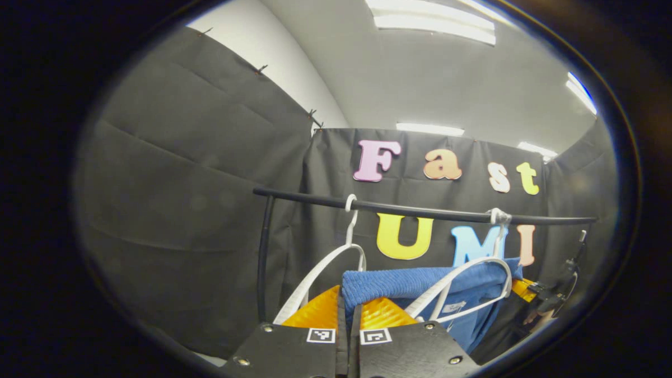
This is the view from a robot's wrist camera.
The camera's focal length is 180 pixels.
Point <225, 153> and point <374, 248>: which is further from the camera? point <374, 248>
Point <317, 73> and point <416, 255>: which is further from the camera? point <317, 73>
Point <269, 149> and point <446, 98>: which is further from the camera? point <446, 98>
